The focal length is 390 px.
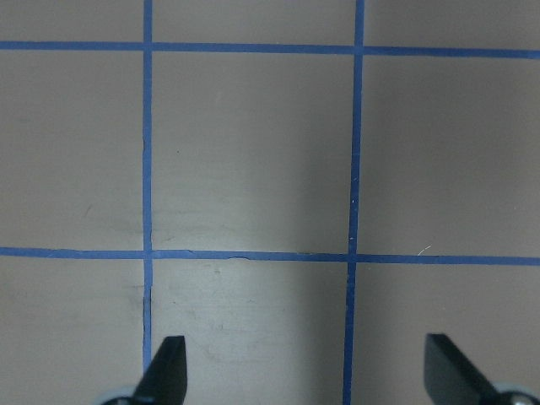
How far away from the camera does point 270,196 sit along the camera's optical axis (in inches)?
17.93

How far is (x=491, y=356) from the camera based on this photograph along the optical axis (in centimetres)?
46.5

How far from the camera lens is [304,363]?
1.536ft

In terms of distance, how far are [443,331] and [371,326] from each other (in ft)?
0.281

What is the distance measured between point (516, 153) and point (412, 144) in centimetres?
12.2

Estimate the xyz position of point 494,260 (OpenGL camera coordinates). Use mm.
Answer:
(259, -69, -458)

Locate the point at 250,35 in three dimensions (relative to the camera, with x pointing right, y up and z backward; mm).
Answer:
(-27, 189, -443)

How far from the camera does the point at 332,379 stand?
0.469 m

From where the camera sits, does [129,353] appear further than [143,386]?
Yes

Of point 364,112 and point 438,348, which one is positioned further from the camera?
point 364,112

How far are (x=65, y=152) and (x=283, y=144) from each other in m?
0.253

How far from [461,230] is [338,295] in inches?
6.37

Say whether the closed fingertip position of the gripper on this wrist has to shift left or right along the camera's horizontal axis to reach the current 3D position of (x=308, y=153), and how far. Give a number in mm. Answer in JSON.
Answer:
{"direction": "right", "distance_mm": 28}

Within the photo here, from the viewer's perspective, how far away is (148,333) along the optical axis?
0.467 metres

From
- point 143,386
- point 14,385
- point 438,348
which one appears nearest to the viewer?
point 143,386

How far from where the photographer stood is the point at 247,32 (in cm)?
44.3

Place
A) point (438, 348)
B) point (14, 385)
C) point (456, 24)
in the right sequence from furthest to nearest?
point (14, 385)
point (456, 24)
point (438, 348)

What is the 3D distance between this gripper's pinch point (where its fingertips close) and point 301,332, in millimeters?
321

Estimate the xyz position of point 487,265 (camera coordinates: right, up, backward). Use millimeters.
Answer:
(251, -75, -458)

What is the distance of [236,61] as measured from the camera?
0.445 meters

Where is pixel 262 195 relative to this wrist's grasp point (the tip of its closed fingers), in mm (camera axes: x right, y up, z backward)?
(-25, 66, -295)

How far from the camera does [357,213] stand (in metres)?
0.456

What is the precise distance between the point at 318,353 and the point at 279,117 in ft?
0.927

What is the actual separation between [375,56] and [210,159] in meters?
0.222

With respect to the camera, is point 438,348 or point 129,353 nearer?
point 438,348

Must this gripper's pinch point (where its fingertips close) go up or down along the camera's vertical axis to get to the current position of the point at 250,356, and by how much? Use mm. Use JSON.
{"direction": "down", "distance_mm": 127}

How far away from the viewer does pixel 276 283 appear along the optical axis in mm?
462
